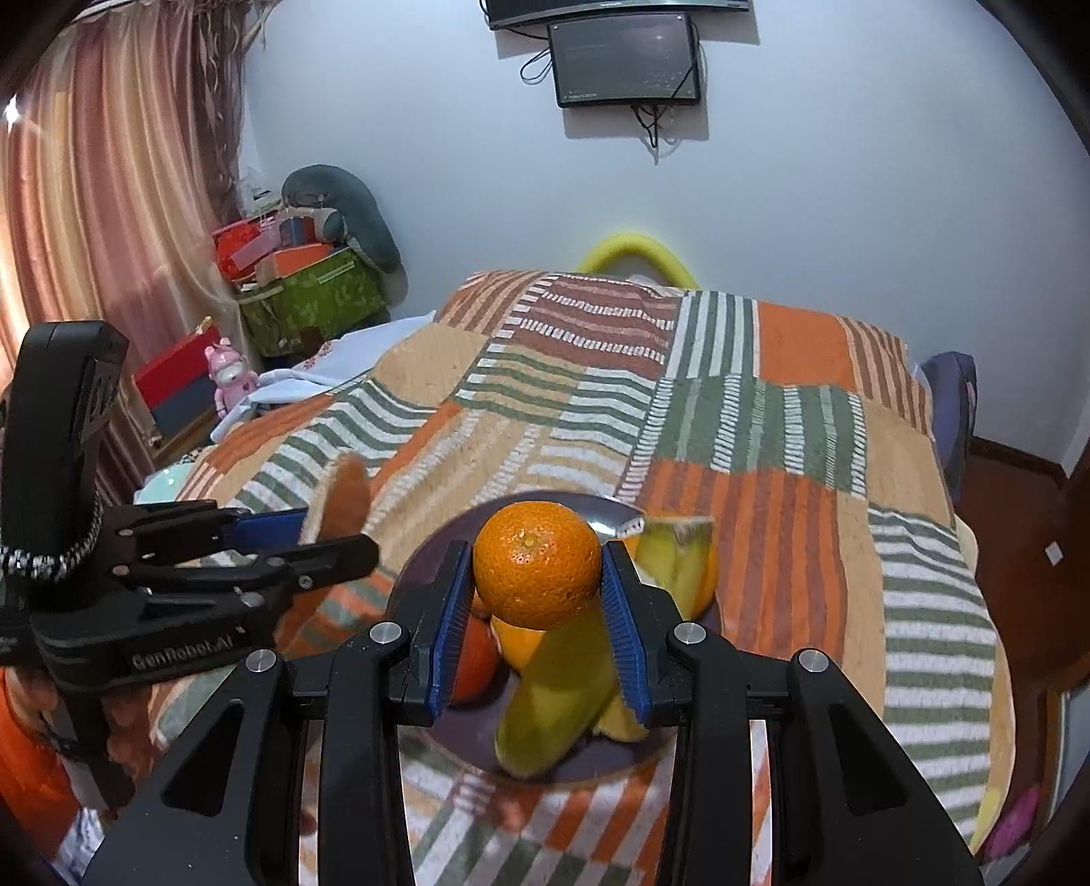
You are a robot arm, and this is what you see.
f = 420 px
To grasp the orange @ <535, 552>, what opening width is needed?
I'd put it at 1.3 inches.
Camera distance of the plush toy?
30.5 inches or so.
